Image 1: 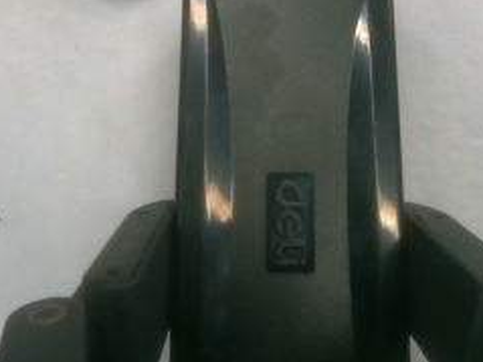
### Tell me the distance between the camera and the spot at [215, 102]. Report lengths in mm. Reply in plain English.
The camera sees the spot at [215, 102] at a depth of 89 mm.

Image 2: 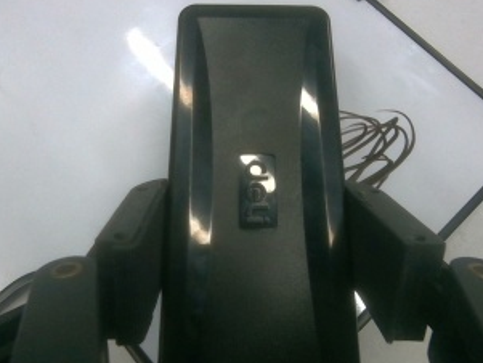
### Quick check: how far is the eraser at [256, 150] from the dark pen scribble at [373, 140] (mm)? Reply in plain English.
The distance from the eraser at [256, 150] to the dark pen scribble at [373, 140] is 67 mm.

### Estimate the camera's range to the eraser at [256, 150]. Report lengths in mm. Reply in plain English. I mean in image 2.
The distance between the lens and the eraser at [256, 150] is 88 mm.

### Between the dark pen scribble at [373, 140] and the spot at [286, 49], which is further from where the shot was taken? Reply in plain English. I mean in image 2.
Checking the spot at [286, 49] against the dark pen scribble at [373, 140], the farther from the camera turns out to be the dark pen scribble at [373, 140].

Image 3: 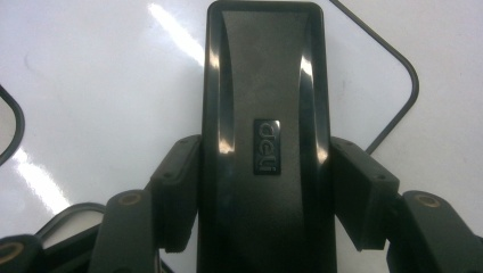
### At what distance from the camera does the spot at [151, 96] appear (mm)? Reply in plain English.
The camera depth at the spot at [151, 96] is 126 mm.

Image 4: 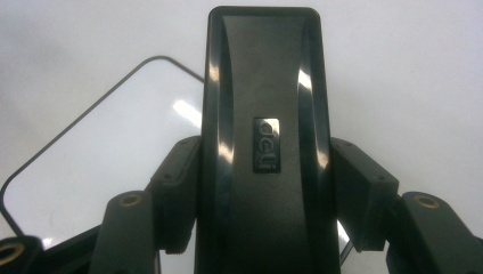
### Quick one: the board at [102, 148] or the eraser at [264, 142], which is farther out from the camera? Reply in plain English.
Between the eraser at [264, 142] and the board at [102, 148], the object deeper in the scene is the board.

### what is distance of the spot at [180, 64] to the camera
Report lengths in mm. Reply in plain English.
The distance from the camera to the spot at [180, 64] is 209 mm.

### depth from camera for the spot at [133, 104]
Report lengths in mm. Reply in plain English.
In this image, the depth of the spot at [133, 104] is roughly 196 mm.

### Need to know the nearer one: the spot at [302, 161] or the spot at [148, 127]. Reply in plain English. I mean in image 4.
In the comparison between the spot at [302, 161] and the spot at [148, 127], the closer to the camera is the spot at [302, 161].

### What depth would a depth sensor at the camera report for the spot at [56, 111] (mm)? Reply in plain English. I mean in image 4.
The depth of the spot at [56, 111] is 202 mm.

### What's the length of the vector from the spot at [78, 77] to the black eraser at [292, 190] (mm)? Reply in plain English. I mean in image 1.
The straight-line distance between the spot at [78, 77] and the black eraser at [292, 190] is 78 mm.

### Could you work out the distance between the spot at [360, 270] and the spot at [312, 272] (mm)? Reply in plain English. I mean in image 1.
The actual distance between the spot at [360, 270] and the spot at [312, 272] is close to 9 mm.

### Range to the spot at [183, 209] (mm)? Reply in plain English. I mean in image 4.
The spot at [183, 209] lies at roughly 70 mm from the camera.

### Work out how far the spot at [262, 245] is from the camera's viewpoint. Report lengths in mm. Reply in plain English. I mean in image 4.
The distance from the camera to the spot at [262, 245] is 76 mm.

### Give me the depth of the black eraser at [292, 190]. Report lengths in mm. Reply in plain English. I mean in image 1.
The camera sees the black eraser at [292, 190] at a depth of 84 mm.

